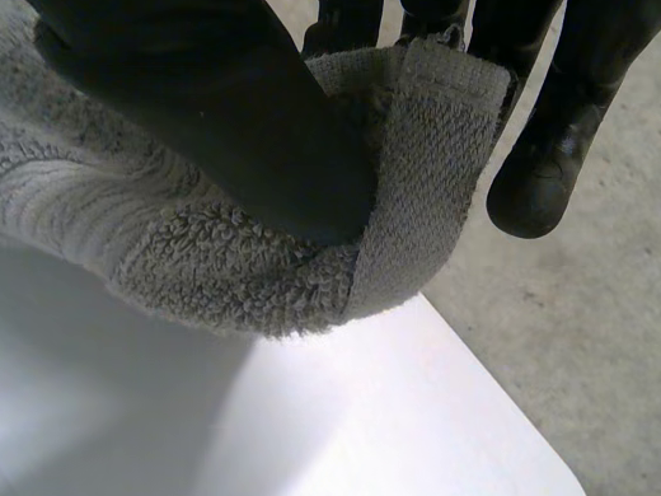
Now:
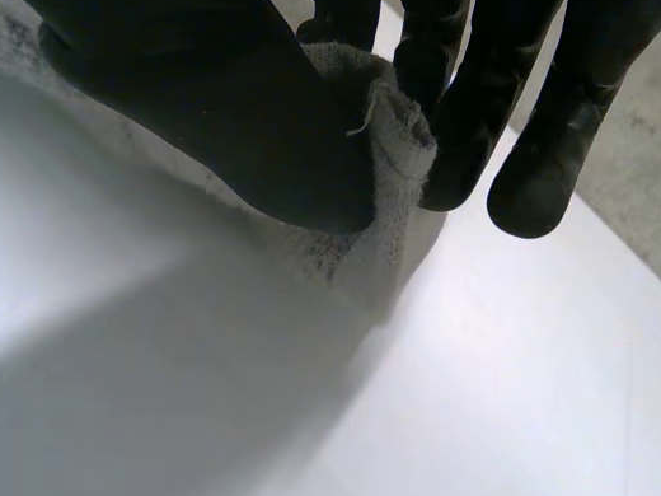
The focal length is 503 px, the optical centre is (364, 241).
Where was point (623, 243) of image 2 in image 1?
[518, 409]
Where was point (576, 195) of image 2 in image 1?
[476, 358]
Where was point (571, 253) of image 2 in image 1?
[461, 418]
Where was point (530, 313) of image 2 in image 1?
[406, 482]
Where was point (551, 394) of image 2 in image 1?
out of view
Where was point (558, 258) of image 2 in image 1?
[446, 423]
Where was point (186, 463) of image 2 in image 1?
out of view
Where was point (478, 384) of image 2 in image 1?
out of view
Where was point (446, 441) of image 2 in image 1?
out of view
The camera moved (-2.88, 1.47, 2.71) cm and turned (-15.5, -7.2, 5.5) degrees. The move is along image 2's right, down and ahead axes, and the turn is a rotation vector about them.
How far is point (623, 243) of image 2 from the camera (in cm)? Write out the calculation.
In image 1: (518, 409)
Lens distortion: small
Corrected for the turn = (518, 409) rotated by (15.5, 7.2, -5.5) degrees = (590, 253)
Parallax in x = 590 - 623 = -33 px
Pixels from centre = 590 - 364 = 226 px
Depth = (focal length * move right - pixels from centre * move ahead) / parallax = (503 * (-2.88) - 226 * 2.71) / (-33) = (-1448.64 - 612.46) / (-33) = -2061.1 / (-33) = 62.5 cm
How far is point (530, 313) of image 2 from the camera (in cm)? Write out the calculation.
In image 1: (406, 482)
Lens distortion: small
Corrected for the turn = (406, 482) rotated by (15.5, 7.2, -5.5) degrees = (480, 326)
Parallax in x = 480 - 530 = -50 px
Pixels from centre = 480 - 364 = 116 px
Depth = (focal length * move right - pixels from centre * move ahead) / parallax = (503 * (-2.88) - 116 * 2.71) / (-50) = (-1448.64 - 314.36) / (-50) = -1763 / (-50) = 35.3 cm
